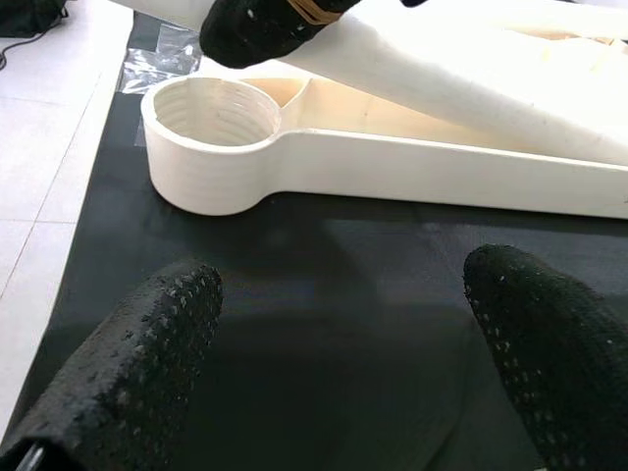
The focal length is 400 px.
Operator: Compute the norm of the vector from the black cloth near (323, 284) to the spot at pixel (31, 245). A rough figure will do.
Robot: 87 cm
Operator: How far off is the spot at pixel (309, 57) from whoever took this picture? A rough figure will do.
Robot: 15 cm
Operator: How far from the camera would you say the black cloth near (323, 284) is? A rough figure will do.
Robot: 17 cm
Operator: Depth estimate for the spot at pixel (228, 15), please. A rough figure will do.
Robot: 12 cm
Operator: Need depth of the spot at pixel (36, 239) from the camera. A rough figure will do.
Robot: 83 cm
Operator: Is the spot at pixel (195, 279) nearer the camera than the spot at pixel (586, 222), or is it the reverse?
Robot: the spot at pixel (195, 279)
